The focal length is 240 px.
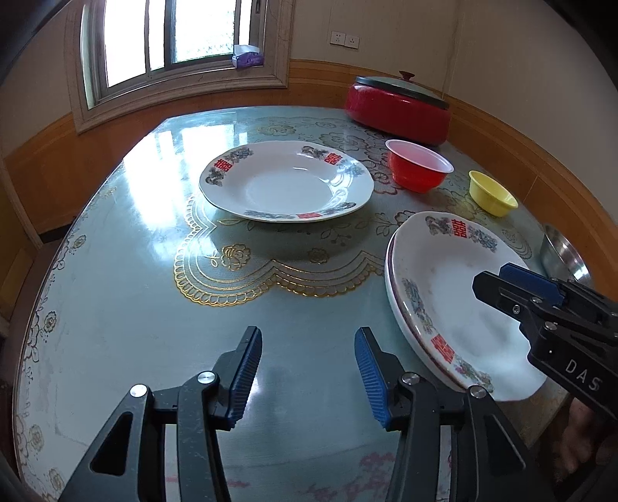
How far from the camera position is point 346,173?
28.4 cm

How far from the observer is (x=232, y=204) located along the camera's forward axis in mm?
223

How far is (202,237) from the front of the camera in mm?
229

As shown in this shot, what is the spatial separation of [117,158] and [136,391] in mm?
1723

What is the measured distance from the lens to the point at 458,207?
33.1 cm

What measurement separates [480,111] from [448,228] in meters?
1.543

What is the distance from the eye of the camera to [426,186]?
31.5 cm

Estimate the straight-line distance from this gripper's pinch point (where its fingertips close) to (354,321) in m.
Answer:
0.067

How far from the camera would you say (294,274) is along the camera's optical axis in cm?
21.0

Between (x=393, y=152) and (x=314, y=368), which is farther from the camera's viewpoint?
(x=393, y=152)

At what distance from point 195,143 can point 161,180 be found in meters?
0.162

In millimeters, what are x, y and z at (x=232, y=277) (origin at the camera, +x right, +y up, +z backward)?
(-65, -7, -201)

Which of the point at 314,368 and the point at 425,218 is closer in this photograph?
the point at 314,368

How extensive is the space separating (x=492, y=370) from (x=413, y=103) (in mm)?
609

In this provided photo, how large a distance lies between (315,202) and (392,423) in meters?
0.242

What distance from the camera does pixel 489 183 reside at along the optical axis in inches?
14.29

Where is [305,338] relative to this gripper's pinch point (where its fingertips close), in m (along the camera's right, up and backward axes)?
(-0.001, -0.017, -0.041)

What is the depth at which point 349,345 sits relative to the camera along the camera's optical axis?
170 mm

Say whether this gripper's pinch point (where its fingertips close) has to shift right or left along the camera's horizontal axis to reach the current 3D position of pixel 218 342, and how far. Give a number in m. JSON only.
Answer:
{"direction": "left", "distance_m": 0.065}

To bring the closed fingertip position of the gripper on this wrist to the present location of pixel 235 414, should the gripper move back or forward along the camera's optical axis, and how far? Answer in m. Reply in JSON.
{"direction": "back", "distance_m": 0.062}

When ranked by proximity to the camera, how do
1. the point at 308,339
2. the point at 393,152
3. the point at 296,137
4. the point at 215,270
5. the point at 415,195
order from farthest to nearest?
1. the point at 296,137
2. the point at 415,195
3. the point at 393,152
4. the point at 215,270
5. the point at 308,339

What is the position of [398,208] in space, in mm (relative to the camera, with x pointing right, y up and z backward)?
(124, 83, -298)

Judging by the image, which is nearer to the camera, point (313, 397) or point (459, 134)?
point (313, 397)

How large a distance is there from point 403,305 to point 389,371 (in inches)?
2.78

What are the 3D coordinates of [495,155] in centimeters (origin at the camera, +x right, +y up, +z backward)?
(114.2, 68.9, -96.9)

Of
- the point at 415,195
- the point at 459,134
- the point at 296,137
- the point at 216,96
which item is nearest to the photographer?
the point at 415,195

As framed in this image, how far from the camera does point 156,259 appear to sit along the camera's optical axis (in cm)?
20.5
